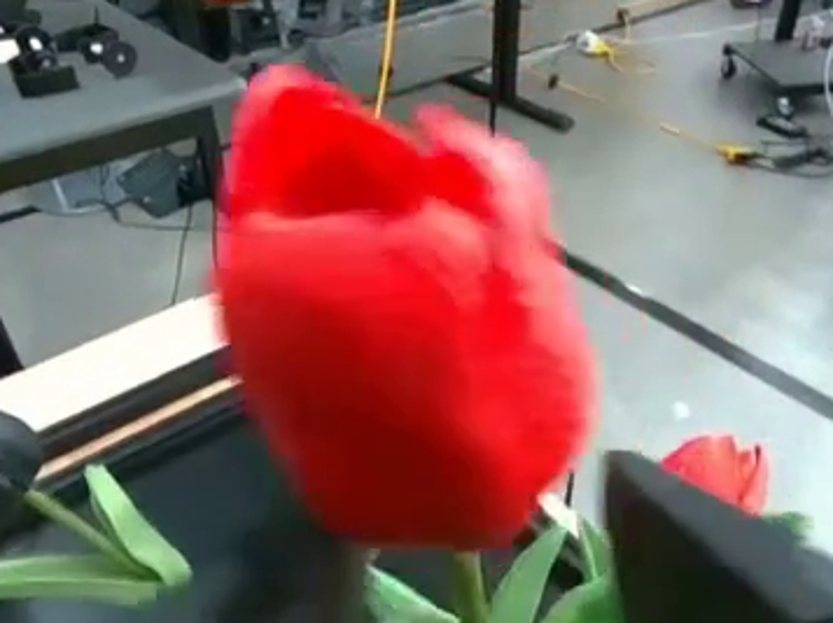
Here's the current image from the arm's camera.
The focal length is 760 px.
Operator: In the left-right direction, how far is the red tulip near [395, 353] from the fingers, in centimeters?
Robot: 1.4 left
